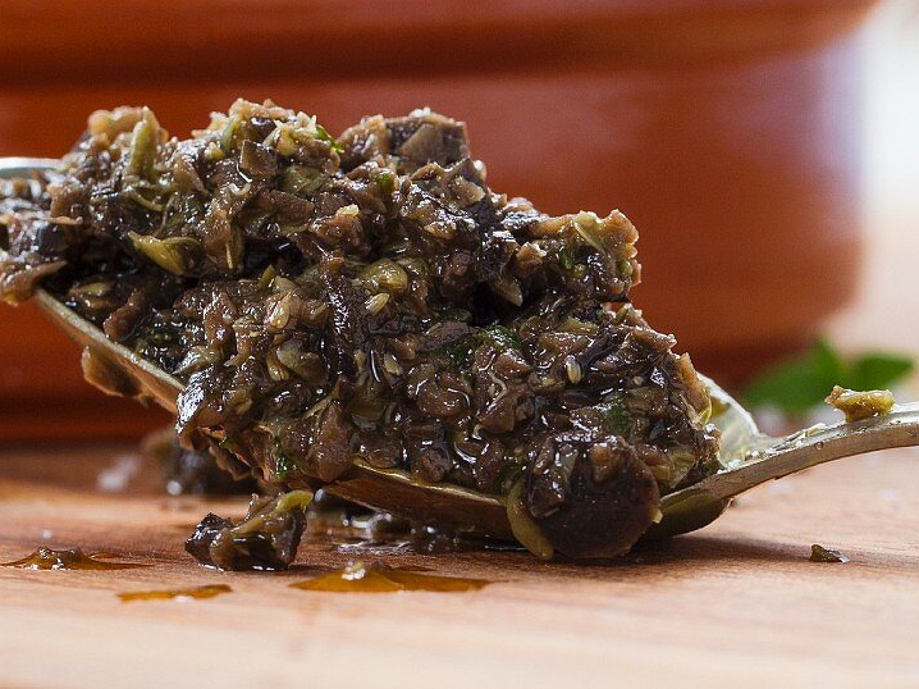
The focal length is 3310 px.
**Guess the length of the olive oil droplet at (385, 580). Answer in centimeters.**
1.3

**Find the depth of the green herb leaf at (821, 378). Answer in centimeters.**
28.2

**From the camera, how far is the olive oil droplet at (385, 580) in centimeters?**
21.7

